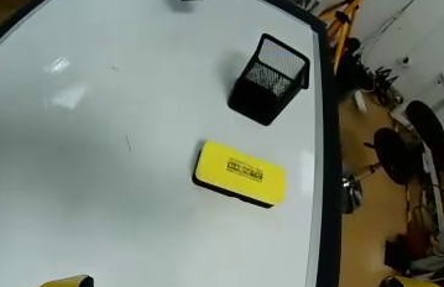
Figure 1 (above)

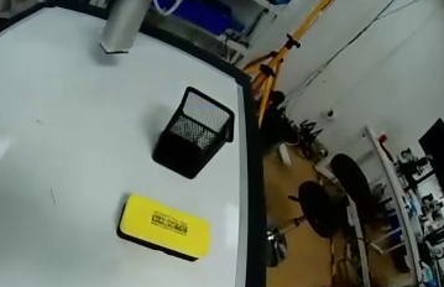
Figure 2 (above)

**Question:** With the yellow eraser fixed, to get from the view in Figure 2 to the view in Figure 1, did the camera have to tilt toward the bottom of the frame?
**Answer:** yes

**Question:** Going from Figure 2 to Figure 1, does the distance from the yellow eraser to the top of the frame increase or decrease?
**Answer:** decrease

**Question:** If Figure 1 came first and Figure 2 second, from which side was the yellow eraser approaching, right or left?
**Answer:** right

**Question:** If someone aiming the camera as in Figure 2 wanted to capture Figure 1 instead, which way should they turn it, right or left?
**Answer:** left

